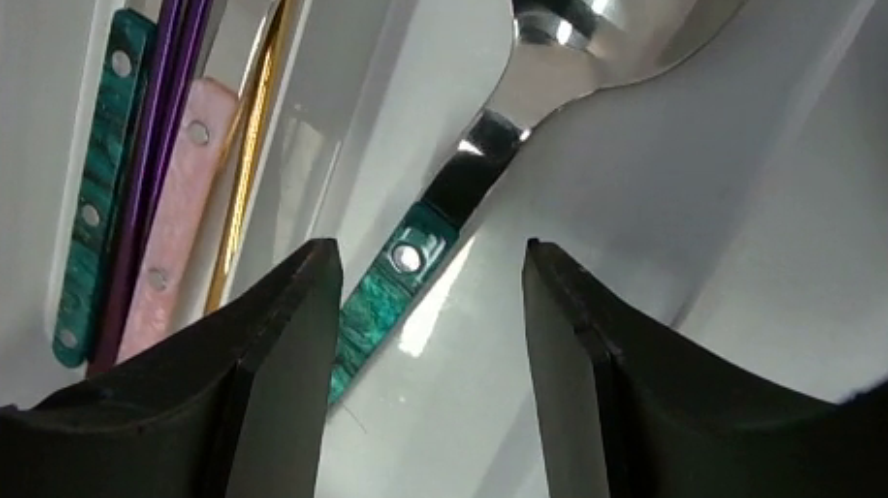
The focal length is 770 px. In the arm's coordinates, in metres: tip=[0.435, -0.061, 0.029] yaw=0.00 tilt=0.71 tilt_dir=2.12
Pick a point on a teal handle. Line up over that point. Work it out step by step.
Teal handle: pixel (119, 92)
Spot straight below the gripper: (449, 242)
Offset right in the image ≈ -0.087 m
Offset up in the image ≈ 0.026 m
Image right, in the arm's axes = (cos(yaw), sin(yaw)) = (cos(0.00), sin(0.00)) = (1.000, 0.000)
Image up, in the arm's axes = (-sin(yaw), cos(yaw)) = (0.000, 1.000)
Move = offset right × image right + offset up × image up = -0.087 × (1.000, 0.000) + 0.026 × (0.000, 1.000) = (-0.087, 0.026) m
Goal = tip + move = (0.435, -0.061) + (-0.087, 0.026) = (0.348, -0.035) m
Distance to move = √((-0.087)² + 0.026²) = 0.091 m
Lined up before the move (within 0.02 m)? 0.091 ≥ 0.02, so no
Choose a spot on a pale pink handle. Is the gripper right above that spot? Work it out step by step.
Pale pink handle: pixel (210, 105)
Spot straight below the gripper: (449, 242)
Offset right in the image ≈ -0.060 m
Offset up in the image ≈ 0.024 m
Image right, in the arm's axes = (cos(yaw), sin(yaw)) = (cos(0.00), sin(0.00)) = (1.000, 0.000)
Image up, in the arm's axes = (-sin(yaw), cos(yaw)) = (0.000, 1.000)
Move = offset right × image right + offset up × image up = -0.060 × (1.000, 0.000) + 0.024 × (0.000, 1.000) = (-0.060, 0.024) m
Goal = tip + move = (0.435, -0.061) + (-0.060, 0.024) = (0.375, -0.037) m
Distance to move = √((-0.060)² + 0.024²) = 0.065 m
Lined up (within 0.02 m)? 0.065 ≥ 0.02, so no
